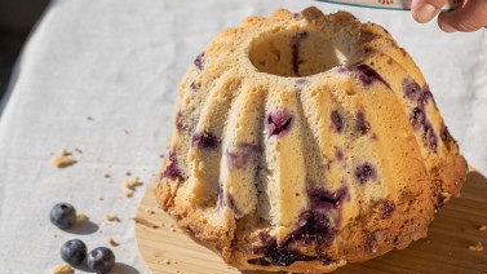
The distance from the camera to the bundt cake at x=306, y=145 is 44.8 inches.
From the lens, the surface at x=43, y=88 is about 52.7 inches away.
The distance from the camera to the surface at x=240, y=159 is 45.1 inches.
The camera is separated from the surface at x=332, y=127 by 44.6 inches.
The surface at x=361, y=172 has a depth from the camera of 44.8 inches.
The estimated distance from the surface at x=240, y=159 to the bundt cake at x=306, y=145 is 1.7 inches.
